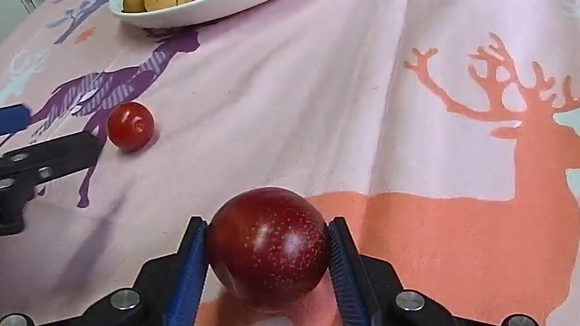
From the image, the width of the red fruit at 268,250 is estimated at 36 millimeters.
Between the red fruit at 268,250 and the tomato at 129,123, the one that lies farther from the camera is the tomato.
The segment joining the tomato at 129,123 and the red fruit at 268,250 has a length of 148 millimeters.
